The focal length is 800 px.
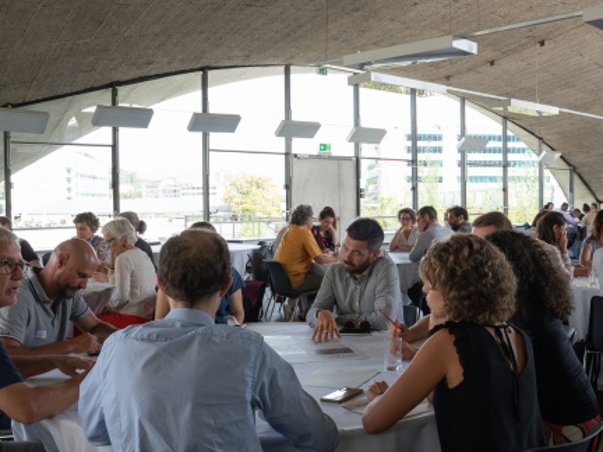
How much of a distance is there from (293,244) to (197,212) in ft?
25.7

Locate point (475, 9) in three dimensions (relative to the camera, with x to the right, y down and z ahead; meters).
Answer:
(2.62, -3.28, 11.98)

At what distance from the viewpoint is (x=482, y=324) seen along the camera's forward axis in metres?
2.32

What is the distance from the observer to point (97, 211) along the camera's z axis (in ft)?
47.1

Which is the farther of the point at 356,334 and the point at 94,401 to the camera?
the point at 356,334

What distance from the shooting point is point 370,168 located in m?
17.5

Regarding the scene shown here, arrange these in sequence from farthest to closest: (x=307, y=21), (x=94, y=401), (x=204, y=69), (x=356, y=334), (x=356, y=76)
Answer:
1. (x=204, y=69)
2. (x=307, y=21)
3. (x=356, y=76)
4. (x=356, y=334)
5. (x=94, y=401)

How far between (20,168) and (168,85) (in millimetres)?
2876

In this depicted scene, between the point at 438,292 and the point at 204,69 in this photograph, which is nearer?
the point at 438,292

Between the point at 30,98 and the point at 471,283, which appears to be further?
the point at 30,98

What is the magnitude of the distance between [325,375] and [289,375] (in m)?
0.88

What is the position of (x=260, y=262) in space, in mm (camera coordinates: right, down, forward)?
(-435, 396, 8701)

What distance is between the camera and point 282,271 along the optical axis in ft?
25.1

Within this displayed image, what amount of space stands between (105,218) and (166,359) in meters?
12.7

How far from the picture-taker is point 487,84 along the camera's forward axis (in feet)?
57.2

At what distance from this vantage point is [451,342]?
2.26 meters

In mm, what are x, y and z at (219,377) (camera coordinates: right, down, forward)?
(-189, 353, 1905)

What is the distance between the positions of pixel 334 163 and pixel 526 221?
708cm

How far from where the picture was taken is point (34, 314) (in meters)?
3.40

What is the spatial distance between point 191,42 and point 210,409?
1099 centimetres

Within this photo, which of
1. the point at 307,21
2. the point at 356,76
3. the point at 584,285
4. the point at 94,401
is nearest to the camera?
the point at 94,401

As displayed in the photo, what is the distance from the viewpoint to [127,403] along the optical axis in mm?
1938

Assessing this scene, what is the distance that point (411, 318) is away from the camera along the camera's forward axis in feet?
17.4
